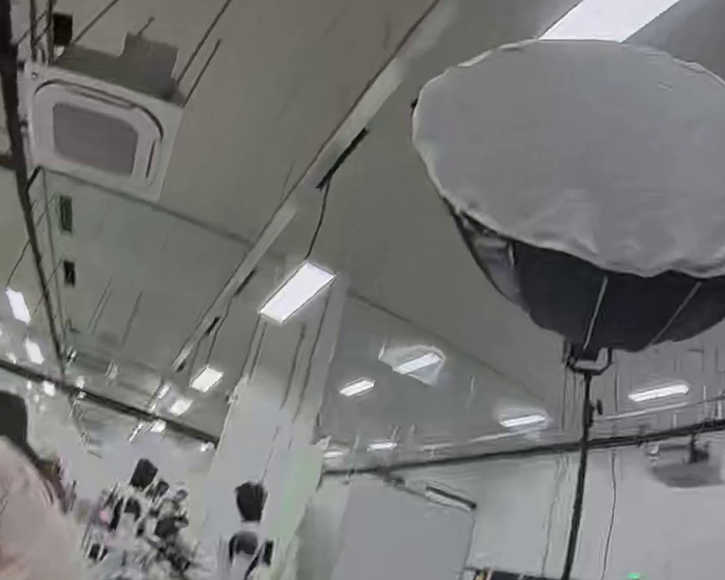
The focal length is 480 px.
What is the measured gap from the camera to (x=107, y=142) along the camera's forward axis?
9.462 feet

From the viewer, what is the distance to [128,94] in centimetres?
255.3

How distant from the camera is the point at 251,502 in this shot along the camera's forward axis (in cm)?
264.6

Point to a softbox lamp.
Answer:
(605, 192)

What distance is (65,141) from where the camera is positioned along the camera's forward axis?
9.371ft

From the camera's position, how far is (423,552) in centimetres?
282.7

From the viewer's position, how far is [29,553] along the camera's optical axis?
828 millimetres

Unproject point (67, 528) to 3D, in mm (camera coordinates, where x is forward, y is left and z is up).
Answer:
(982, 773, -617)

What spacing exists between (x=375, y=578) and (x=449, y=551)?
22.71 inches

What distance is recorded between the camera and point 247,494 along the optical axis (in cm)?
266.3

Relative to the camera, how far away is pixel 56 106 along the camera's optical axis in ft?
8.475

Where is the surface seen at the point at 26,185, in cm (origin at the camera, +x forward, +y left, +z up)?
(370.3, 297.6, 118.5)
